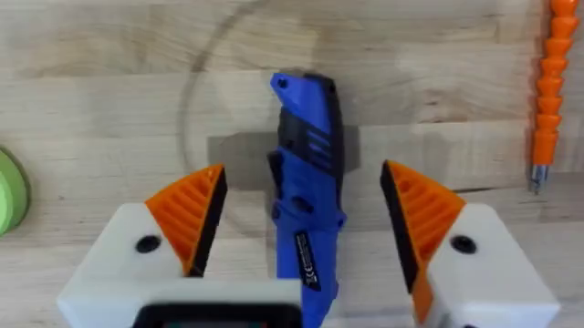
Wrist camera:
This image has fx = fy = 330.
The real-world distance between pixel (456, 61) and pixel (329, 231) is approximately 16.0 cm.
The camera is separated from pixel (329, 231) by 24.5 cm.
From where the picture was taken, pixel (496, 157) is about 27.3 cm away.
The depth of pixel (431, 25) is 24.5 cm.
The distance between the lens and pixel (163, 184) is 26.9 cm.
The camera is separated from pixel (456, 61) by 25.2 cm.
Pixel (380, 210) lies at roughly 28.2 cm from the camera.
